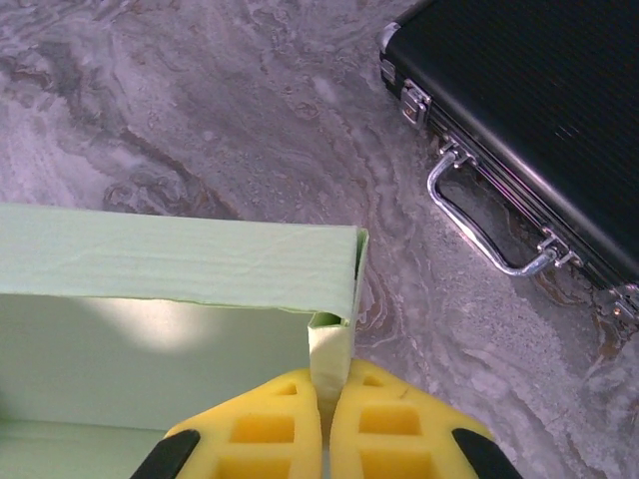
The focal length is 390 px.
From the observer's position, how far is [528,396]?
0.858 feet

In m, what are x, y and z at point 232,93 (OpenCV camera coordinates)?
(-0.084, -0.138, 0.366)

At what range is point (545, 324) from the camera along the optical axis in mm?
271

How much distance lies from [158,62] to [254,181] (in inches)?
6.89

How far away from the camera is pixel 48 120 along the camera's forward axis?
0.394m

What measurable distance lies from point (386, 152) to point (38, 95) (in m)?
0.369

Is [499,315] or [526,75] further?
[499,315]

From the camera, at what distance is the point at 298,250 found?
88 millimetres

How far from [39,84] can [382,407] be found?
19.60 inches

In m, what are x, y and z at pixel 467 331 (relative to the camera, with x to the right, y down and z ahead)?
(0.105, 0.066, 0.279)

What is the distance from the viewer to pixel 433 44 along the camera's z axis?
271 millimetres

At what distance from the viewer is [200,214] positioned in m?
0.338

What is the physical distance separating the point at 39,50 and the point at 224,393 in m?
0.473

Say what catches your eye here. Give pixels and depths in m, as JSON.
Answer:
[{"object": "box", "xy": [180, 259], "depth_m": 0.085}, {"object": "handle", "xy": [484, 225], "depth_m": 0.296}]

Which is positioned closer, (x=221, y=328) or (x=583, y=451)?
(x=221, y=328)

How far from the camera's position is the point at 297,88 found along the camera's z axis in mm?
355

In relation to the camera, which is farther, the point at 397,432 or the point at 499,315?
the point at 499,315

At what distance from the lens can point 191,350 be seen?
131 mm
